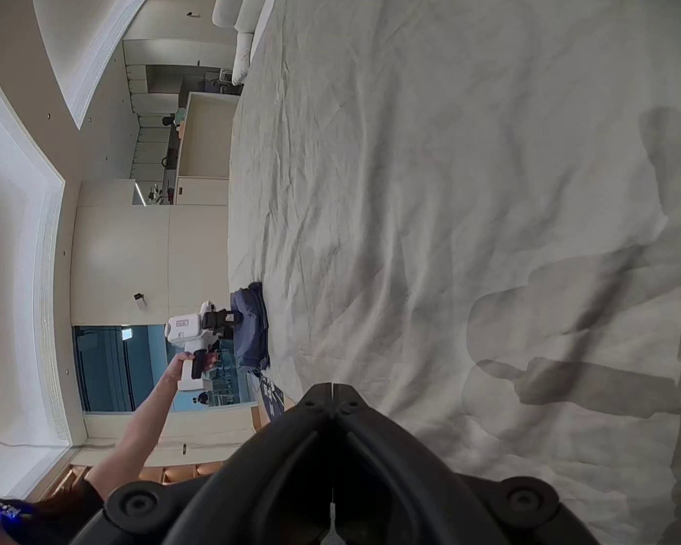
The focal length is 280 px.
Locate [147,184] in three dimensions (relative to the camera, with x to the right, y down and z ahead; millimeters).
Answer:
(-4266, -1955, 5023)

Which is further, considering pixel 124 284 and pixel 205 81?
pixel 205 81

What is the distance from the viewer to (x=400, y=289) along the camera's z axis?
18.9 cm

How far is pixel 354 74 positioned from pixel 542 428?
0.973 feet

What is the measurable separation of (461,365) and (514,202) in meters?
0.093

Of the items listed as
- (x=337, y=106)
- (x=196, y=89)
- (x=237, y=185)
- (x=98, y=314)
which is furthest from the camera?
(x=196, y=89)

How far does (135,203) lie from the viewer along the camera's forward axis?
2.920 metres

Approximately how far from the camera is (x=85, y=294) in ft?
7.936

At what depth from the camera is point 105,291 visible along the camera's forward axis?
8.394ft

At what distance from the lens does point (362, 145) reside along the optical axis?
217 millimetres

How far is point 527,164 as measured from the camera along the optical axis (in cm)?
10.3

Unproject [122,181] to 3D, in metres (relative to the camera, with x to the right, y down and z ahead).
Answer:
(-2.841, -1.191, 2.787)

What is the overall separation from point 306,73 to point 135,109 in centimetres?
664.5

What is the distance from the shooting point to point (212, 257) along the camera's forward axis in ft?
10.743

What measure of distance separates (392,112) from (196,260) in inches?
137.84

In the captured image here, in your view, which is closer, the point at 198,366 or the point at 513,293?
the point at 513,293

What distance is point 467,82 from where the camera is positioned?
4.82 inches

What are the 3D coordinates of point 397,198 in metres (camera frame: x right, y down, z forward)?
(0.040, -0.051, 0.186)

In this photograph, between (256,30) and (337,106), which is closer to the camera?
(337,106)

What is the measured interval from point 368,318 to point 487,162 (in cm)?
14.9

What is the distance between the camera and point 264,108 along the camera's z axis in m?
0.533

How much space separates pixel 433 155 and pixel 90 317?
3.837 m

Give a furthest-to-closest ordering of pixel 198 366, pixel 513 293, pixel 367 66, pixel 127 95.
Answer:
pixel 127 95, pixel 198 366, pixel 367 66, pixel 513 293
